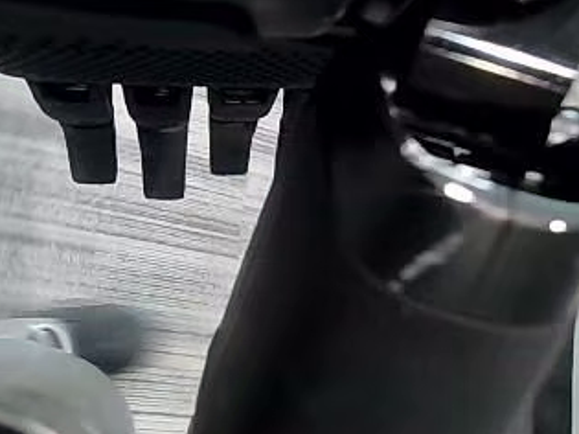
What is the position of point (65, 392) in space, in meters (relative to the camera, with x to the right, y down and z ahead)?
(-0.079, 0.061, 0.191)

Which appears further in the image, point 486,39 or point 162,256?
point 162,256

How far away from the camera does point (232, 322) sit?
94 mm

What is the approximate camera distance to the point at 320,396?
80 mm

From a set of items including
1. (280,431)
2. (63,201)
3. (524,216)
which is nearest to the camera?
(524,216)

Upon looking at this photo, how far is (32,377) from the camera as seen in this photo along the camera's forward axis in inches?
7.75

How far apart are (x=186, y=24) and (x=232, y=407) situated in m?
0.062

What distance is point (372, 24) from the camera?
0.067 metres

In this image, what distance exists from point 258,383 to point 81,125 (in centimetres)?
6.6

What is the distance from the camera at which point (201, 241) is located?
0.626 meters

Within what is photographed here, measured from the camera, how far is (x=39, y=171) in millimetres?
555

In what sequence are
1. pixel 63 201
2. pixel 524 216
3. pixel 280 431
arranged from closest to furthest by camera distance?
1. pixel 524 216
2. pixel 280 431
3. pixel 63 201

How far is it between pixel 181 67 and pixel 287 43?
0.052ft

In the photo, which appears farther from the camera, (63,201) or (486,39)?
(63,201)

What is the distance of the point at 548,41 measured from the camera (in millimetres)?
66

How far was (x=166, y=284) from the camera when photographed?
60.3 cm

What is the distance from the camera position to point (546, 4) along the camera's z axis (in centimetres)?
6.6

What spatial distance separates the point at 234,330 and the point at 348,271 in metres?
0.030

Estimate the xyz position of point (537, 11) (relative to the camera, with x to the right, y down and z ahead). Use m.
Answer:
(0.028, -0.023, 0.066)

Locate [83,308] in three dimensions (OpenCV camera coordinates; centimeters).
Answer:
(-21.4, 9.4, 56.1)

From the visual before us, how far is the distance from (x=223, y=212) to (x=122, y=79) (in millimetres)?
564

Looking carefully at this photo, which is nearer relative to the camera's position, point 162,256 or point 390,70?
point 390,70

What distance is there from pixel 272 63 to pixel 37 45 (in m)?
0.030
